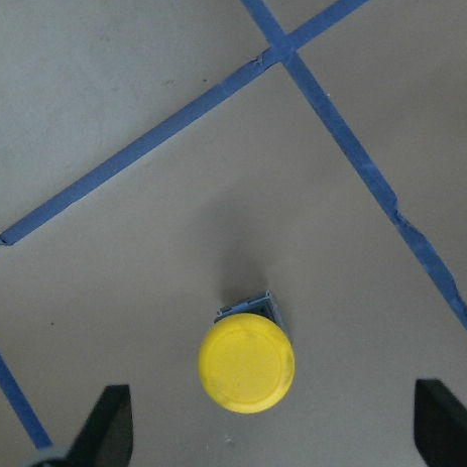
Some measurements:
**Question:** fingers to the yellow cap how far
[m] Answer in a sentence.
**Answer:** The gap from the gripper tips to the yellow cap is around 0.034 metres.

